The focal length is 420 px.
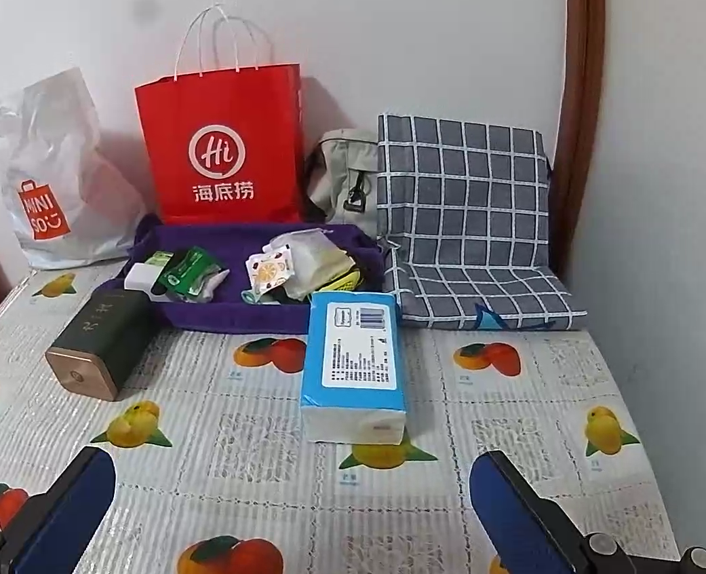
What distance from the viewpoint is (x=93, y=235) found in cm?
56.1

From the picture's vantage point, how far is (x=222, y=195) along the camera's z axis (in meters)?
0.61

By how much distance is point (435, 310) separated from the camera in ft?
1.61

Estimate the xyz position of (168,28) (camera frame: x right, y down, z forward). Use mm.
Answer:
(-288, -448, 557)

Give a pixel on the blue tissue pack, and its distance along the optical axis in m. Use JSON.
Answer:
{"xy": [353, 364], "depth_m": 0.369}

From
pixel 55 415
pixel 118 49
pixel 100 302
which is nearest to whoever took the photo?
pixel 55 415

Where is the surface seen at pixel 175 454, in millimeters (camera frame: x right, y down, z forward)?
(-161, 153, 338)

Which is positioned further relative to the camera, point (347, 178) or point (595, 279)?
point (595, 279)

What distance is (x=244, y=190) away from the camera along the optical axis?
2.003ft

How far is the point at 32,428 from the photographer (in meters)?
0.34

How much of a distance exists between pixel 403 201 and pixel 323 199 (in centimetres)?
14.5

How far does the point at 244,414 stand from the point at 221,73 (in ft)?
1.48

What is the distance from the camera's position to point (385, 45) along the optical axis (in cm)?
61.1

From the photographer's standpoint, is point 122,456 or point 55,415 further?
point 55,415

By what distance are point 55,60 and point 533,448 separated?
941mm

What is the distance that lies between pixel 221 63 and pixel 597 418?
0.74 metres

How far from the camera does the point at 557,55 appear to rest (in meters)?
0.61

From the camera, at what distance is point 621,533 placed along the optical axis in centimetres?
27.6
